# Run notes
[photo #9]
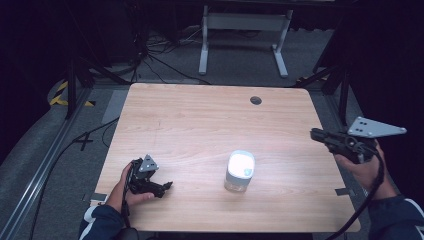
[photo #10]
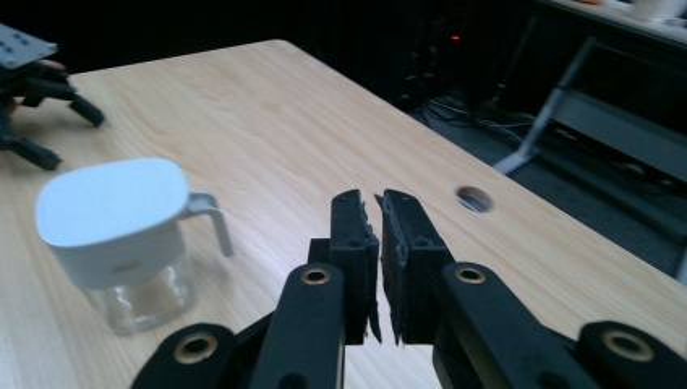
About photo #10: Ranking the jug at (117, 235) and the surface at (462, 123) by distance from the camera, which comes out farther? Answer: The surface at (462, 123).
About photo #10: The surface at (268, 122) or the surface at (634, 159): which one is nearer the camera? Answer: The surface at (268, 122).
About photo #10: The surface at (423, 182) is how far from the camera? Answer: 0.475 meters.
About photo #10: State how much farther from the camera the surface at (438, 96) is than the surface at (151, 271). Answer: 1.930 meters.
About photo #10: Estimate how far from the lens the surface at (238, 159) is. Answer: 0.455 meters.
